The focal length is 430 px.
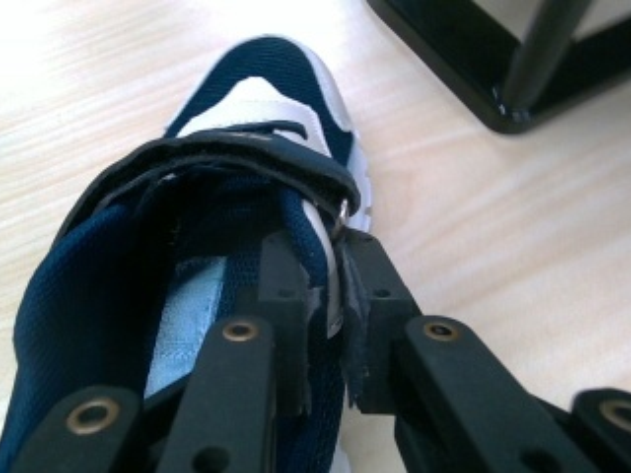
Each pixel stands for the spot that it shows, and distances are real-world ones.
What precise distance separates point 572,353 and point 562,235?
0.049 m

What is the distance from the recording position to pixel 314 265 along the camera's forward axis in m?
0.095

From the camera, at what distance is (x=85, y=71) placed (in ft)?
0.778

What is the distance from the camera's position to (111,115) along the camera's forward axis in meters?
0.222

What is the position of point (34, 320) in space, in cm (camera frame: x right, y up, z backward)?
(-6.1, -1.8, -8.7)

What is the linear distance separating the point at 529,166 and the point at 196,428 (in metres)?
0.195

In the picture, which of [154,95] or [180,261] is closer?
[180,261]

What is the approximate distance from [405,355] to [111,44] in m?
0.260

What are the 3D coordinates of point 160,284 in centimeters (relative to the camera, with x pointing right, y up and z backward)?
(-5.7, -1.8, -15.2)

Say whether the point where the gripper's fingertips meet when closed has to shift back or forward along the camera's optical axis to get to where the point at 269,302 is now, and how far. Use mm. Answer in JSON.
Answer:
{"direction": "back", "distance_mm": 37}

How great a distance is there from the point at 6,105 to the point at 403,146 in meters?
0.221

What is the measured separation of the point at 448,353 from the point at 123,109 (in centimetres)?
21.8

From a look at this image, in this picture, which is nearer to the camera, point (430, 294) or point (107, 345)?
point (107, 345)

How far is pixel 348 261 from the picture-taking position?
0.095m

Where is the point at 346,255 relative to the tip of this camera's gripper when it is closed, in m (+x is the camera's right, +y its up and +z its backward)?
(0.008, 0.003, 0.017)

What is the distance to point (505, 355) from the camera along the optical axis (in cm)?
16.6

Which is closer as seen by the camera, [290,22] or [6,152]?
[6,152]

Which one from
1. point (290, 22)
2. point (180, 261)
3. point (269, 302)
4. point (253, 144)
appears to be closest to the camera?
point (269, 302)

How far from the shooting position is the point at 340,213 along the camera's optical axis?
0.111 meters

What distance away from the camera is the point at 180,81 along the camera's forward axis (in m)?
0.231

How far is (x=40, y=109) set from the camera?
0.226 m

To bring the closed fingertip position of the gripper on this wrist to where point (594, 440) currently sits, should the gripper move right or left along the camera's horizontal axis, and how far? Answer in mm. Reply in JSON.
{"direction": "right", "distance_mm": 35}

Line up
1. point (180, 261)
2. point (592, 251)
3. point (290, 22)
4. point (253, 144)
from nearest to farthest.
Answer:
point (253, 144)
point (180, 261)
point (592, 251)
point (290, 22)

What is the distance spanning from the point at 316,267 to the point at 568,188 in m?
0.152

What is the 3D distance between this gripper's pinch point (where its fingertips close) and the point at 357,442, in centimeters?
7.8

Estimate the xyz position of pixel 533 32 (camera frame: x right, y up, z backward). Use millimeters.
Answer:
(83, 78, -171)

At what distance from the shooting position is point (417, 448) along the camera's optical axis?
0.228 feet
